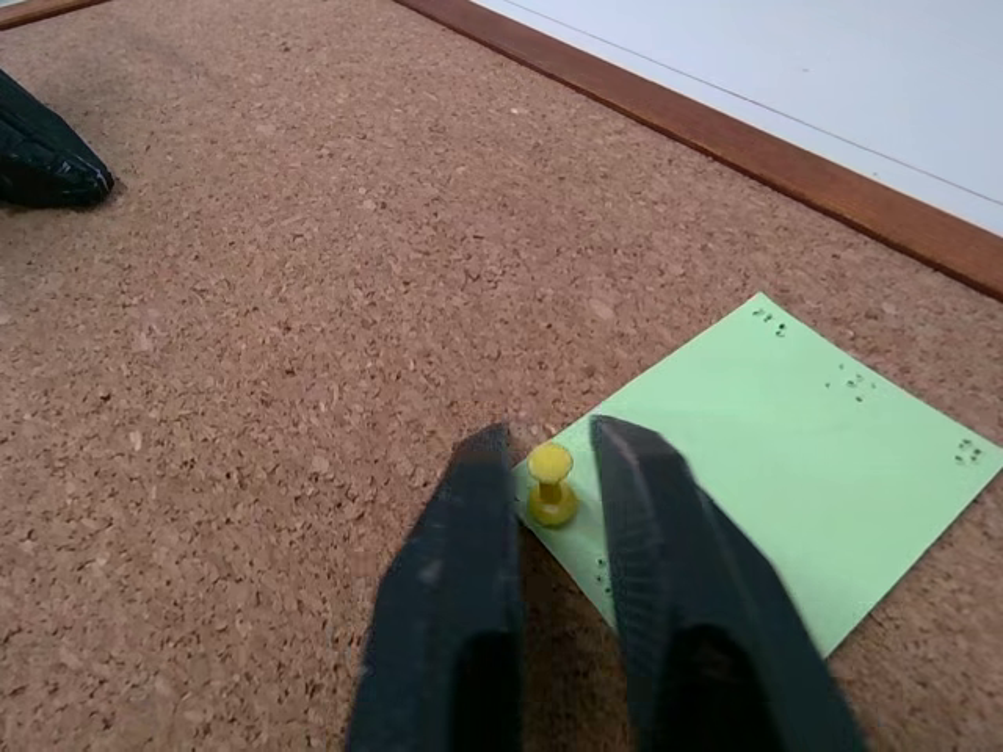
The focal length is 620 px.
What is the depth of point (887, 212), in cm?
14.6
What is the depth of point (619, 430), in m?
0.10
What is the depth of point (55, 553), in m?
0.10
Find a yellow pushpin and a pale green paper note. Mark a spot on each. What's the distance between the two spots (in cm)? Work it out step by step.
Yellow pushpin: at (552, 497), depth ≈ 9.8 cm
Pale green paper note: at (834, 469), depth ≈ 10.4 cm
Offset in the image plane ≈ 4.9 cm
Depth offset = 10.4 - 9.8 = 0.6 cm
Total distance = √(offset in the image plane² + depth offset²) = √(4.9² + 0.6²) = 4.9 cm
